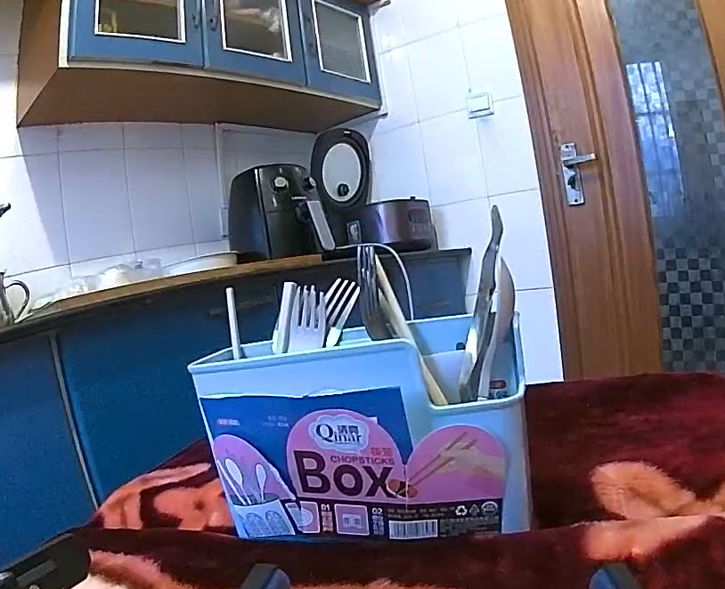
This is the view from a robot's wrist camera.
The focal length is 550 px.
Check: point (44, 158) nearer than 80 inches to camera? Yes
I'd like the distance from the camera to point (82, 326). 29.8 inches
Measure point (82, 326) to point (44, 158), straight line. 27.7 inches
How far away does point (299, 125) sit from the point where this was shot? 71.9 inches
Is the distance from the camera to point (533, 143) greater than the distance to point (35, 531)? Yes
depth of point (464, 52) 63.5 inches
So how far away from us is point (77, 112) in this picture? 47.2 inches
